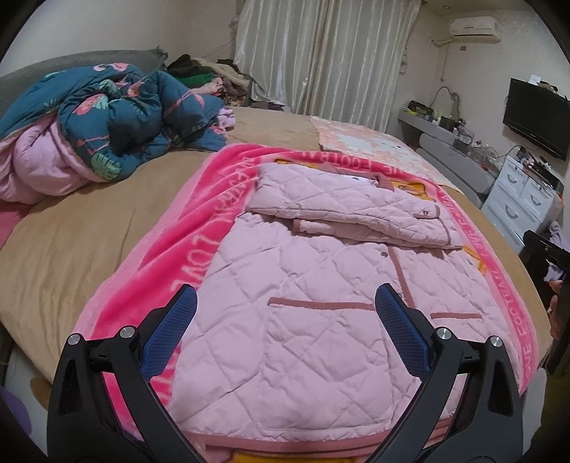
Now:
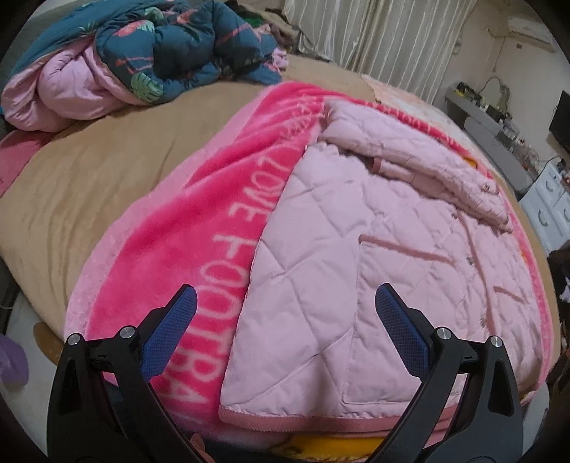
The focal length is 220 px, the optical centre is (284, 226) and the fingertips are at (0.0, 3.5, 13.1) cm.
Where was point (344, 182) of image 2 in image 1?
[261, 251]
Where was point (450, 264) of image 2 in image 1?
[365, 308]
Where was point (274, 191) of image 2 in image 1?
[206, 266]
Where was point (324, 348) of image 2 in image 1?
[236, 387]
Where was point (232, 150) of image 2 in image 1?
[173, 231]
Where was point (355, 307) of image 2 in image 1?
[261, 357]
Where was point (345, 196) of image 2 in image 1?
[260, 265]
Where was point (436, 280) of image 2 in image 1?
[345, 327]
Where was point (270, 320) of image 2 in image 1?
[192, 368]
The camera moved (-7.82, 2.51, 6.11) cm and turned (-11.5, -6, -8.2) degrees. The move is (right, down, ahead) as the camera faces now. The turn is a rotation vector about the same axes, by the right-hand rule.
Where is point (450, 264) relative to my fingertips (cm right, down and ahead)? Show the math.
In image 1: (365, 308)
Lens distortion: too large to triangulate
Depth ≈ 21.0 cm
Right of the camera ≈ 20.4 cm
Down from the camera ≈ 4.6 cm
From the fingertips = (right, down, depth) - fingertips = (20.4, 4.6, 21.0) - (0.0, 3.5, 13.1) = (20.4, 1.1, 7.9) cm
Is that point where the fingertips would close? no
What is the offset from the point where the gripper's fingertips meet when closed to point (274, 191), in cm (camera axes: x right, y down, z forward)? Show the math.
In image 1: (206, 266)
Lens distortion: too large to triangulate
Depth ≈ 28.6 cm
Right of the camera = (x - centre x) · depth / focal length = (274 - 284) · 28.6 / 220 = -1.3 cm
Down from the camera = (y - centre y) · depth / focal length = (191 - 226) · 28.6 / 220 = -4.5 cm
From the fingertips = (right, down, depth) - fingertips = (-1.3, -4.5, 28.6) - (0.0, 3.5, 13.1) = (-1.3, -8.0, 15.5) cm
Is that point where the fingertips would close? no
